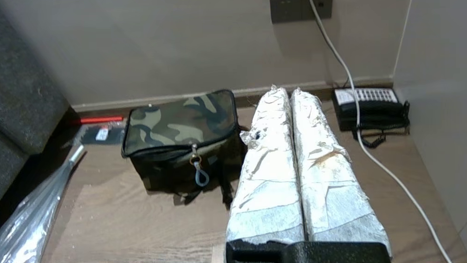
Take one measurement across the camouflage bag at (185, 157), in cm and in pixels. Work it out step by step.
Real size ~ 28.2 cm
Edge pixels: (173, 102), (194, 197)
Size in pixels = sqrt((194 - 173)**2 + (197 - 102)**2) = 97 px
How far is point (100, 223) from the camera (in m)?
0.827
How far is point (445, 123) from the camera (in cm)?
72.6
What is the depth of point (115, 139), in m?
1.043
